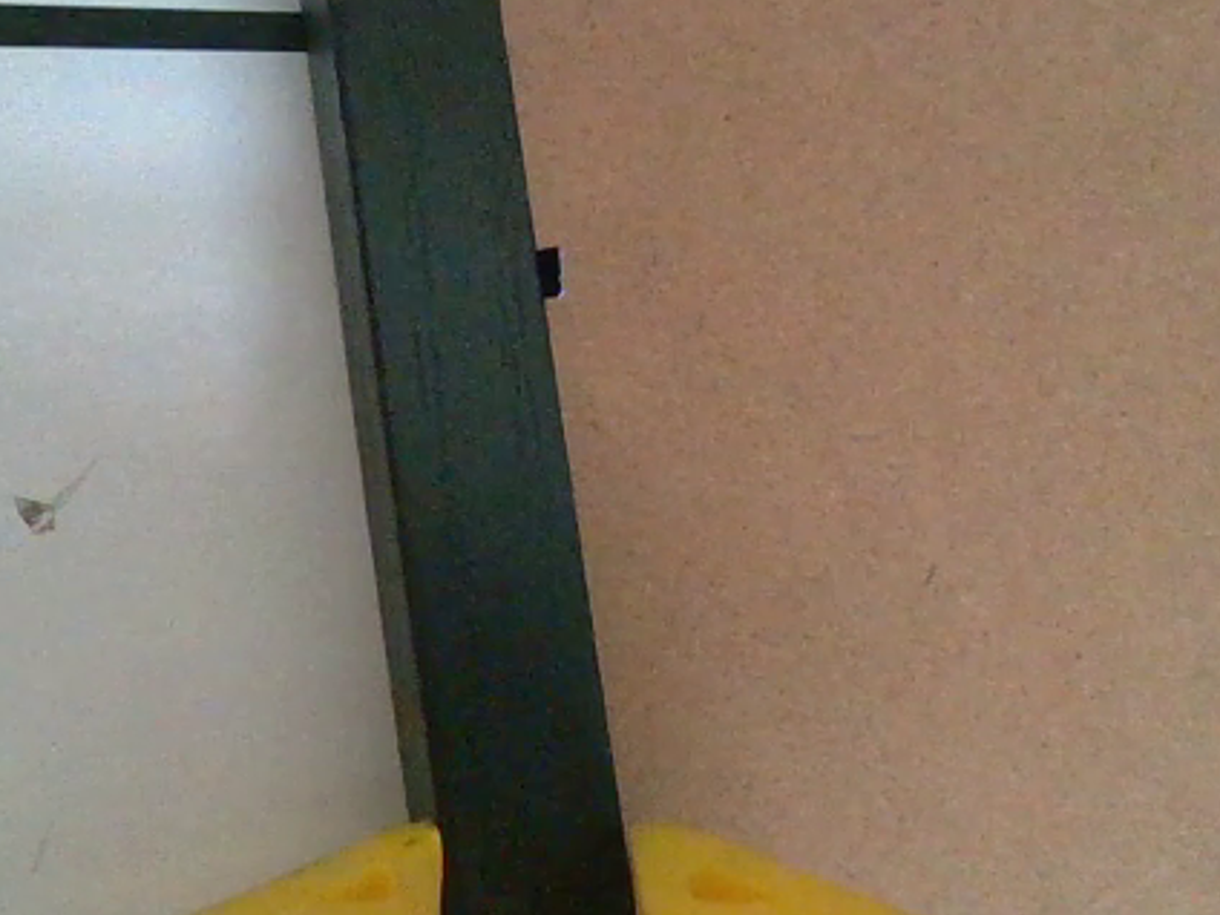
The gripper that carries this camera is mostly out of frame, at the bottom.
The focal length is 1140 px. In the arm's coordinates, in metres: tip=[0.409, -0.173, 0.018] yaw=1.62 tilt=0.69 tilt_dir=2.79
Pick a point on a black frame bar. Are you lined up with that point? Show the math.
Black frame bar: at (487, 625)
Spot straight below the gripper: (535, 887)
Error right in the picture ≈ -0.006 m
Error up in the picture ≈ 0.021 m
Picture right, in the arm's axes = (cos(yaw), sin(yaw)) = (cos(1.62), sin(1.62)) = (-0.049, 0.999)
Picture up, in the arm's axes = (-sin(yaw), cos(yaw)) = (-0.999, -0.049)
Move = error right * picture right + error up * picture up = -0.006 * (-0.049, 0.999) + 0.021 * (-0.999, -0.049) = (-0.021, -0.007) m
New position = tip + move = (0.409, -0.173) + (-0.021, -0.007) = (0.388, -0.180) m
Length of the move = sqrt((-0.021)^2 + (-0.007)^2) = 0.022 m
Lined up (within 0.02 m)? 0.022 >= 0.02, so no
